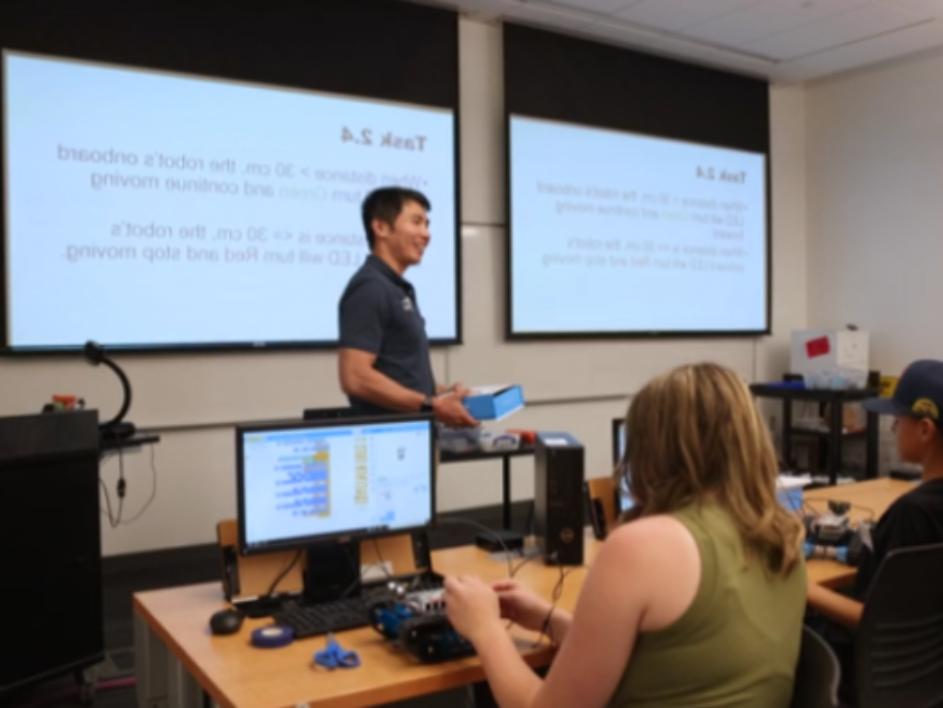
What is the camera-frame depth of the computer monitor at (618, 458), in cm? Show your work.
Opposite edges: (616, 418), (627, 510)
Physical size across the view ≈ 26.6 cm
Apparent size = sqrt((627 - 616)^2 + (510 - 418)^2) = 93 px
Focal length ≈ 890 px
Depth = focal length * physical size / apparent size = 890 * 26.6 / 93 = 254.6 cm
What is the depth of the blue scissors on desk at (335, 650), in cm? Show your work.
Opposite edges: (326, 637), (360, 663)
Physical size across the view ≈ 7.7 cm
Apparent size = sqrt((360 - 326)^2 + (663 - 637)^2) = 43 px
Depth = focal length * physical size / apparent size = 890 * 7.7 / 43 = 159.4 cm
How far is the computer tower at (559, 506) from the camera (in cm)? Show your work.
Opposite edges: (559, 431), (559, 564)
Physical size across the view ≈ 33.3 cm
Apparent size = 564 - 431 = 133 px
Depth = focal length * physical size / apparent size = 890 * 33.3 / 133 = 222.8 cm
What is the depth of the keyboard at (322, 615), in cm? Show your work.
Opposite edges: (275, 622), (367, 614)
Physical size across the view ≈ 18.9 cm
Apparent size = sqrt((367 - 275)^2 + (622 - 614)^2) = 92 px
Depth = focal length * physical size / apparent size = 890 * 18.9 / 92 = 182.8 cm
